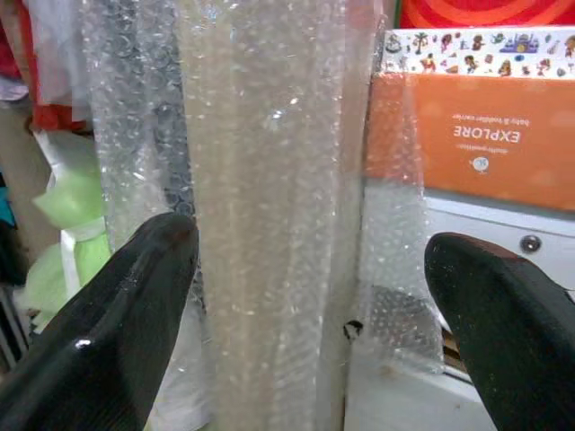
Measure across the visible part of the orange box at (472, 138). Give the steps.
Actual size ≈ 13.3 cm
Opposite edges: (470, 194), (475, 77)
Size in pixels = √((475 - 470)² + (194 - 77)²) = 117 px
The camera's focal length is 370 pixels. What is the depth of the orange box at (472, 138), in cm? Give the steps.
Distance = focal length × actual size / size in pixels = 370 × 13.3 / 117 = 42.1 cm
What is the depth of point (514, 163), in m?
0.41
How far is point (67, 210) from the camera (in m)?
0.67
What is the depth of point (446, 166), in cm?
44.2
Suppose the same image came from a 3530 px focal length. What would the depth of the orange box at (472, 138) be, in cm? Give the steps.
Distance = focal length × actual size / size in pixels = 3530 × 13.3 / 117 = 401.3 cm
